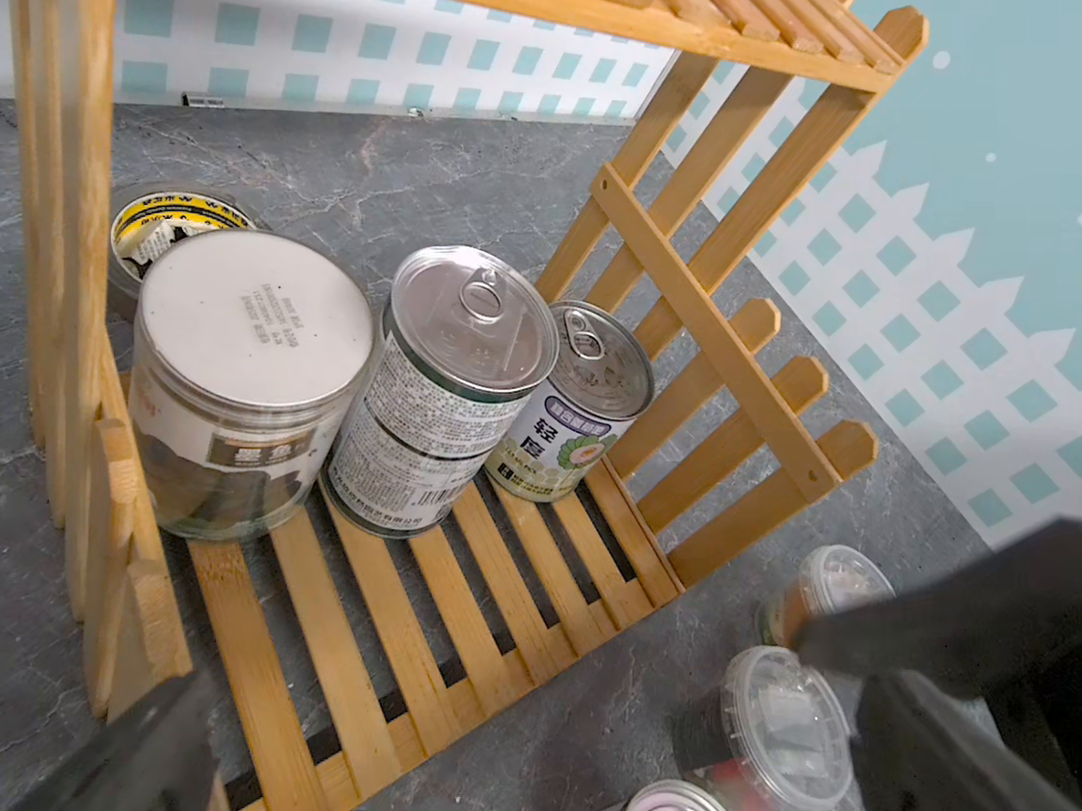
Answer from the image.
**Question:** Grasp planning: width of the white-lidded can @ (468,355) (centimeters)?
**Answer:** 5.9 centimetres

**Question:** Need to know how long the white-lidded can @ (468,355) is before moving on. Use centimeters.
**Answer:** 13.4 centimetres

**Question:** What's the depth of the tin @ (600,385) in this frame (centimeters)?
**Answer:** 35.2 centimetres

